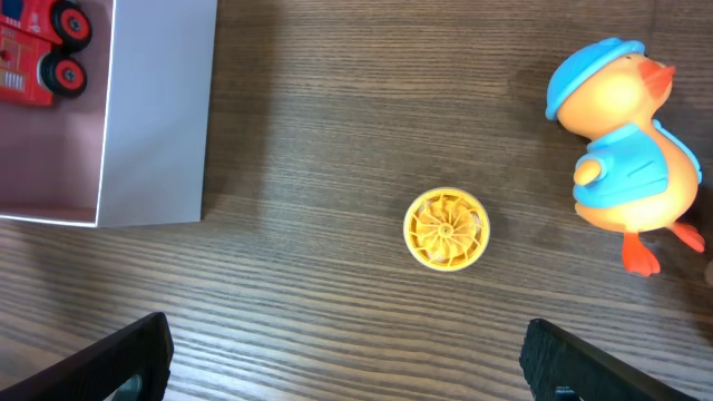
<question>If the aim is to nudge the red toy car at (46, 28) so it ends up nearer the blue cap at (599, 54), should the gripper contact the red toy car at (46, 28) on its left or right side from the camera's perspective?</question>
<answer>Left</answer>
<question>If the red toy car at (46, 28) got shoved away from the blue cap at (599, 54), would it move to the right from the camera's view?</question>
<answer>No</answer>
